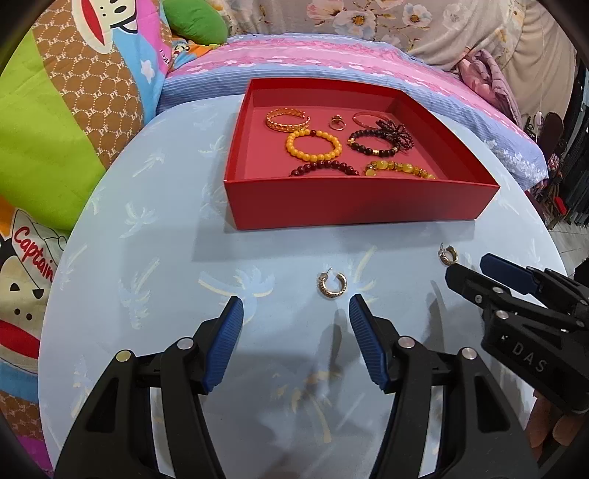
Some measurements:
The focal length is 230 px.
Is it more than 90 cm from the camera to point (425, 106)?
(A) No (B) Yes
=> (A) No
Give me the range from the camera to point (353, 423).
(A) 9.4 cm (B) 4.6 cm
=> (A) 9.4 cm
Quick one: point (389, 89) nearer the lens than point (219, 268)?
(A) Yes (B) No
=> (B) No
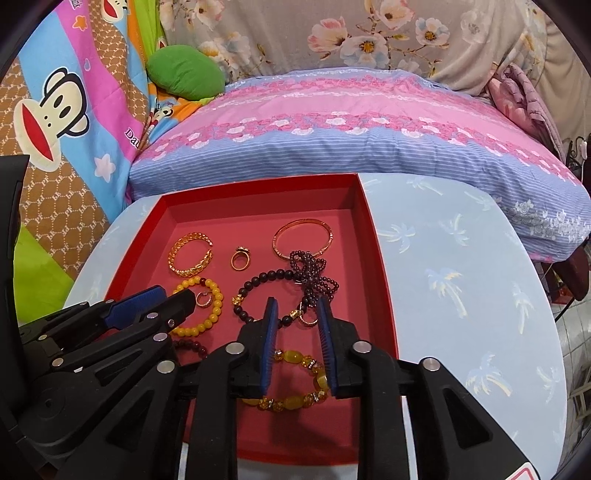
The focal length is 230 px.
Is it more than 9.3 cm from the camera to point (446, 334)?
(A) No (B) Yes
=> (B) Yes
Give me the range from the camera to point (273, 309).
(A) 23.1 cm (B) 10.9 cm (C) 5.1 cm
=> (B) 10.9 cm
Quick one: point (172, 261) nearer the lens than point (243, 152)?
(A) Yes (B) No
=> (A) Yes
